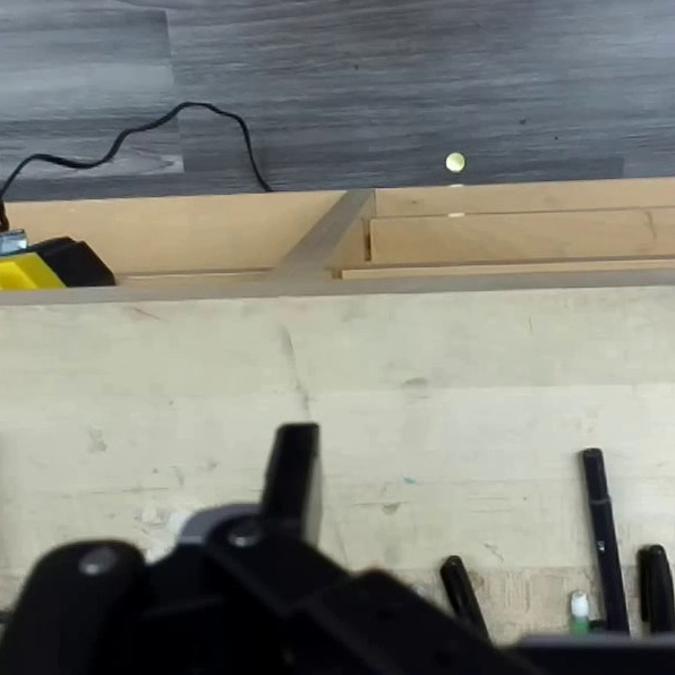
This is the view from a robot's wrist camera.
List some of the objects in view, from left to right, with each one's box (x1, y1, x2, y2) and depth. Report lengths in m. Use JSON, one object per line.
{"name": "green and white marker", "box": [570, 591, 590, 634], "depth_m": 0.402}
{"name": "black pen", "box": [580, 448, 630, 633], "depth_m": 0.381}

